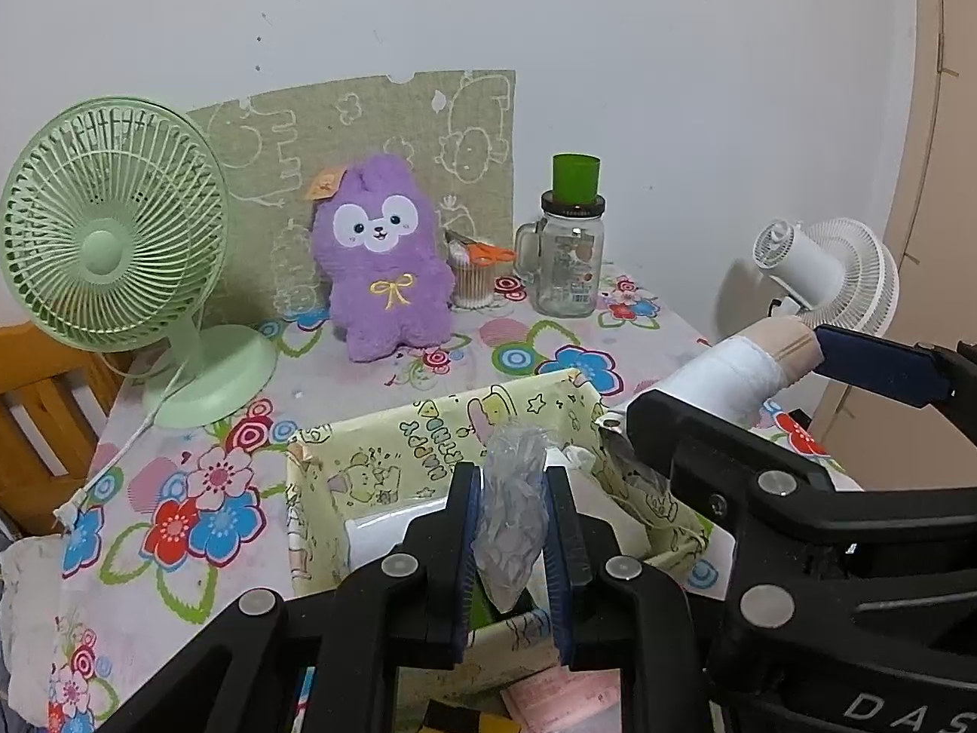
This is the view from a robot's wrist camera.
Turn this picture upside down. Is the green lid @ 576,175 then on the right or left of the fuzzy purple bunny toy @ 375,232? left
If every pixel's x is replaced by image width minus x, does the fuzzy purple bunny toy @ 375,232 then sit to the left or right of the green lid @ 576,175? right
